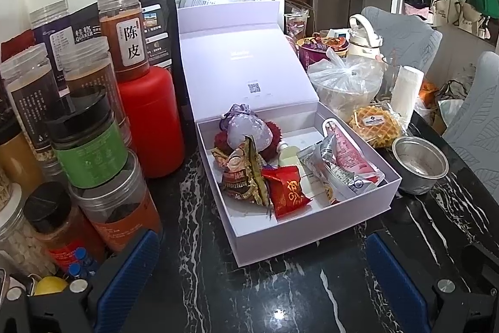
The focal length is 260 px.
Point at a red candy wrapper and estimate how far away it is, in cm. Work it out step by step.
Pixel: (289, 197)
Endpoints: (270, 194), (300, 184)
Apparent size = √((300 − 270)² + (194 − 184)²) = 32 px
True size ≈ 4.0 cm
Depth = focal length × true size ÷ apparent size = 260 × 4.0 ÷ 32 = 32.5 cm
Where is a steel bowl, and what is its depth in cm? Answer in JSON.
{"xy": [421, 163], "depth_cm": 38.1}
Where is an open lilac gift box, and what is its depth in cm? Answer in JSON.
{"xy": [317, 227], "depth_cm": 28.3}
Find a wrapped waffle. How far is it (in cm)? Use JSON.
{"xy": [374, 121], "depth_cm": 42.4}
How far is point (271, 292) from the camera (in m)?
0.250
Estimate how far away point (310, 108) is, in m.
0.462
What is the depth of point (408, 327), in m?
0.063
